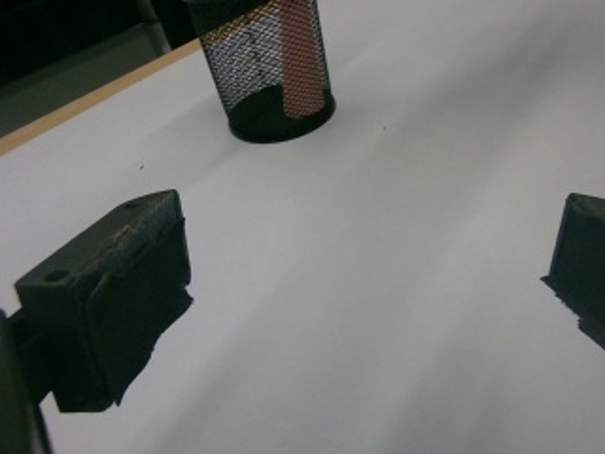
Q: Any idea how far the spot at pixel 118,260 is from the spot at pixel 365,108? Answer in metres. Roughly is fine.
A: 0.26
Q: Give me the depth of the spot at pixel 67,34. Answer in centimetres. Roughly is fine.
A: 160
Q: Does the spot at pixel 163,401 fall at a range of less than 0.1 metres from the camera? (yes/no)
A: no
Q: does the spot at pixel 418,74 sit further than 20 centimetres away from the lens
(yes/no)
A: yes
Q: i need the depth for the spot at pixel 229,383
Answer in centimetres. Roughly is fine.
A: 16
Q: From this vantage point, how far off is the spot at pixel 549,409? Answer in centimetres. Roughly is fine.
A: 13
